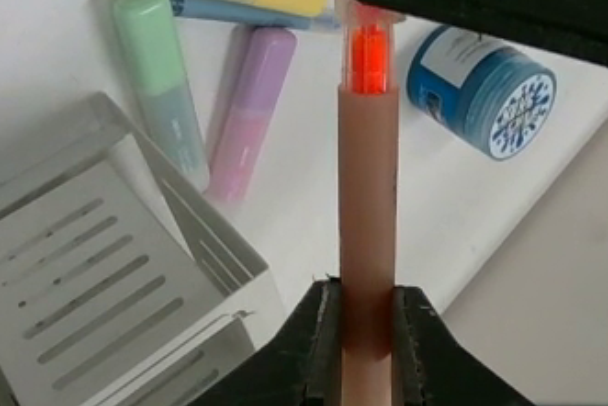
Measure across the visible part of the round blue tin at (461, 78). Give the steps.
Real span ≈ 9.2 cm
Edges: (417, 52), (542, 126)
Span in the image = sqrt((542 - 417)^2 + (126 - 52)^2) = 145 px
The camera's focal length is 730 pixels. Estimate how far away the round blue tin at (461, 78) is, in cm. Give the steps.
Depth = focal length * real span / span in the image = 730 * 9.2 / 145 = 46.3 cm
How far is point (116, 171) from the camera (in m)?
0.30
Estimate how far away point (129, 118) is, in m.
0.33
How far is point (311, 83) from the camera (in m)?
0.40
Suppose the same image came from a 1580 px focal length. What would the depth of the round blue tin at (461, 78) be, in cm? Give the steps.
Depth = focal length * real span / span in the image = 1580 * 9.2 / 145 = 100.2 cm
